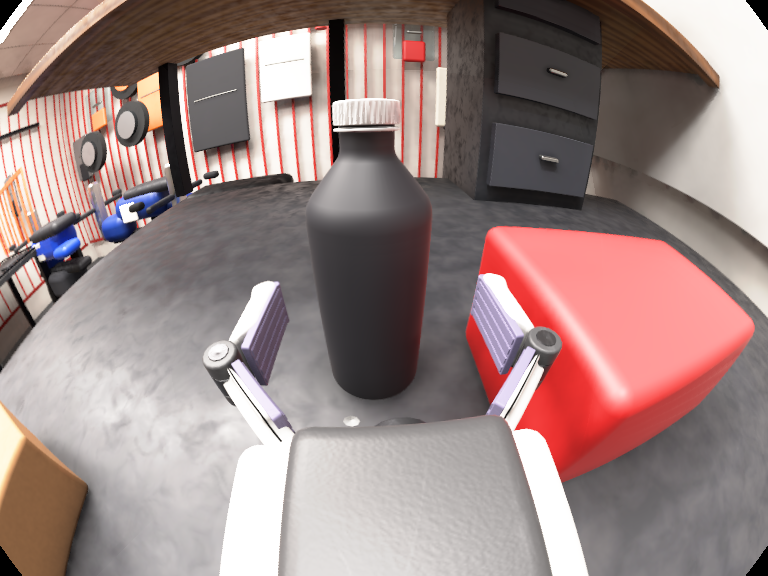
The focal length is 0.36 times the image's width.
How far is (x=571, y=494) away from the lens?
137 millimetres

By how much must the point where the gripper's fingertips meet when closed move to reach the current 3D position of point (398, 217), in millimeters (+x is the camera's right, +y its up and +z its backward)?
(9, 41, -2)

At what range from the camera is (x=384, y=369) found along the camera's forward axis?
20.0 cm

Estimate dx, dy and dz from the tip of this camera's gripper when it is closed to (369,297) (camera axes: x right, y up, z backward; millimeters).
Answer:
(-6, -1, -24)

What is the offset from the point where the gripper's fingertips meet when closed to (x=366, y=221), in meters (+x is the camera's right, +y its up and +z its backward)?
(-0.007, 0.038, 0.001)

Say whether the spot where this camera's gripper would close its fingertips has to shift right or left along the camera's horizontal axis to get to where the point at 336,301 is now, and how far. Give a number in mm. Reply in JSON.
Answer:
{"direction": "left", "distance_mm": 27}

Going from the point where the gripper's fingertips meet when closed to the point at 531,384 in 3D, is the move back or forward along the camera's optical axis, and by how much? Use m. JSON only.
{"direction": "back", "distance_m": 0.052}

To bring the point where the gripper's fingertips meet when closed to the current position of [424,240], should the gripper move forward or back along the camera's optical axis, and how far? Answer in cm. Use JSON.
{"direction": "forward", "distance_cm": 2.2}

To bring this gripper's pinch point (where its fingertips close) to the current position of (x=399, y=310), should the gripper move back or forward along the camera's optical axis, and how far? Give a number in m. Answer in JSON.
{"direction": "forward", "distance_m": 0.036}

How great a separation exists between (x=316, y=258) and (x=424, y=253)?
6.5 cm

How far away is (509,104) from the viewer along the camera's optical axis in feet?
1.823

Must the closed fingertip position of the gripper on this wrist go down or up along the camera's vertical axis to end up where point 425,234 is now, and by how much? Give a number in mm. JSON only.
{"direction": "up", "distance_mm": 36}

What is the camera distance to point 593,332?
10.7 cm

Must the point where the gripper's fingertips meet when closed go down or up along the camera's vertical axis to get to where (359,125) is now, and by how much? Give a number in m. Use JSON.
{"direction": "up", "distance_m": 0.089}

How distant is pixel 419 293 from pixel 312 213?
0.083 m

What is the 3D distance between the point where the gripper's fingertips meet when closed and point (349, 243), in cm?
3.2

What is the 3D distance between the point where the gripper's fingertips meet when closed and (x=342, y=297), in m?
0.036

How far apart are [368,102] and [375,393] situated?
0.669ft

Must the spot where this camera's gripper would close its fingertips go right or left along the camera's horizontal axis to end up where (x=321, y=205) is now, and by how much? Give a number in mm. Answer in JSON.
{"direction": "left", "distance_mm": 32}

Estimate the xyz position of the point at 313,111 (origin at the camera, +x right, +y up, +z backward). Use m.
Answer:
(-0.623, 1.559, -2.066)
